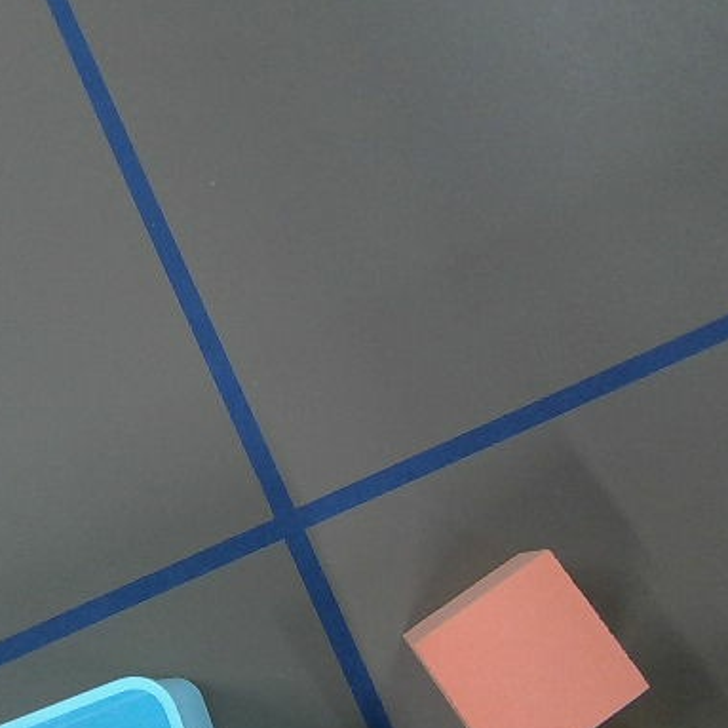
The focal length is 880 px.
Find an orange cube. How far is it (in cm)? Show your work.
Pixel: (519, 654)
Edge pixels: (456, 711), (593, 612)
Apparent size = √((593 - 456)² + (711 - 612)²) = 169 px
Physical size ≈ 6.3 cm
Depth = focal length × physical size / apparent size = 880 × 6.3 / 169 = 32.8 cm
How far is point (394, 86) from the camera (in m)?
0.425
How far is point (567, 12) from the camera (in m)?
0.424
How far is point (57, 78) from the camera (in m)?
0.439
